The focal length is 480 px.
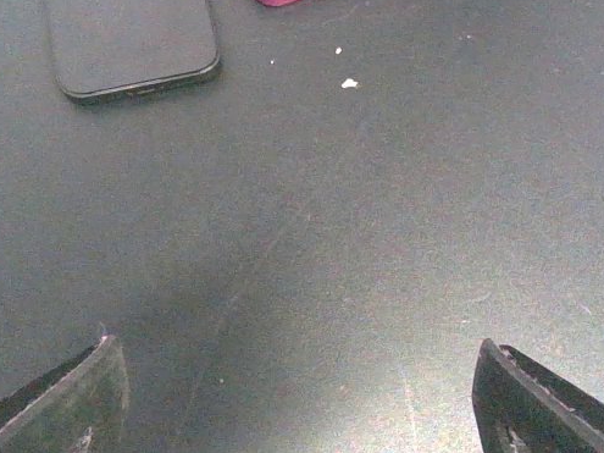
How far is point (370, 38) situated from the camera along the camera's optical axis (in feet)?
0.734

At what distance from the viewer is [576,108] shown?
224mm

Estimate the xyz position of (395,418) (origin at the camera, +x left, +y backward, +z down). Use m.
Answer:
(-0.035, -0.180, 0.071)

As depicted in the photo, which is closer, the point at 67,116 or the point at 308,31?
the point at 67,116

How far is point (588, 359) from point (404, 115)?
4.95 inches

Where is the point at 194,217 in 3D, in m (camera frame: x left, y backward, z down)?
(0.043, -0.193, -0.004)

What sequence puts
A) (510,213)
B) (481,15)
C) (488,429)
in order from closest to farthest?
(488,429) → (510,213) → (481,15)

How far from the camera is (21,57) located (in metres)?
0.204

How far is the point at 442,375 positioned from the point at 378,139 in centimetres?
10.0

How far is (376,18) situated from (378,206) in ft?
0.313

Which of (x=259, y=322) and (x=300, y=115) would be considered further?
(x=300, y=115)

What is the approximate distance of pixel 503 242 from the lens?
20.3 cm

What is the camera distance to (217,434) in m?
0.173

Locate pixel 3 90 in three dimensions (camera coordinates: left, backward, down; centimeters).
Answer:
(12.8, -19.9, -5.8)

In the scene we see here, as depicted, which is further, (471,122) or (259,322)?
(471,122)

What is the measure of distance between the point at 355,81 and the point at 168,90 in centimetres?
8.4

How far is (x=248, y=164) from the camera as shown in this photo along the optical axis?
201 mm

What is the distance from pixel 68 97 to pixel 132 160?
4.0 cm

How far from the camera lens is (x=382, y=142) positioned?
0.688 feet

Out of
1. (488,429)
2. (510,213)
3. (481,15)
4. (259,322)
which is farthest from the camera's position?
(481,15)

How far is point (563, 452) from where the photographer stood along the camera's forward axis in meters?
0.069

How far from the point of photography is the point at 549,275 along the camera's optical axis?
0.201 meters

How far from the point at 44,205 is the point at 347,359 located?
0.437 feet
